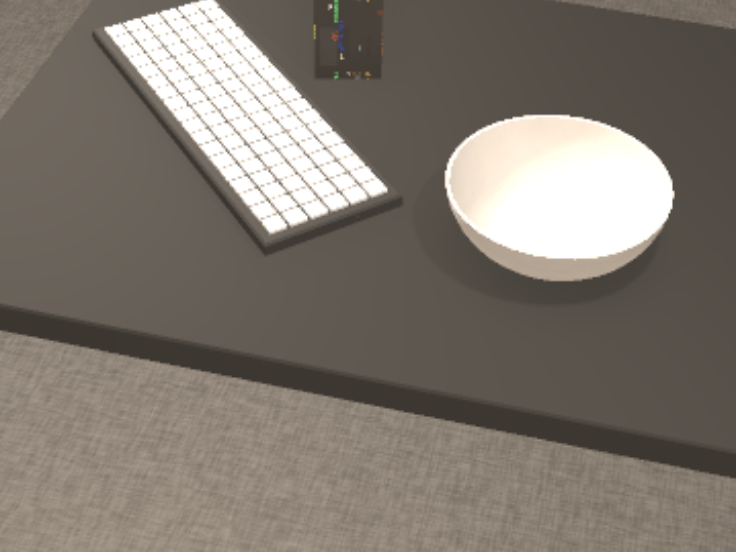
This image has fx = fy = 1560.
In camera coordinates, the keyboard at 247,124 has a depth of 1.38 m.
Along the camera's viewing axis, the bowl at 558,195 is 1.32 m out.
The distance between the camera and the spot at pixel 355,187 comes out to 1.31 m.
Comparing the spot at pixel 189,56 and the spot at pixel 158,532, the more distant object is the spot at pixel 158,532.
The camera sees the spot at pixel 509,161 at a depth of 1.32 m.
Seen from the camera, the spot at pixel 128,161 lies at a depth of 1.36 m.
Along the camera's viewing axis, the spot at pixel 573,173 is 1.33 m out.
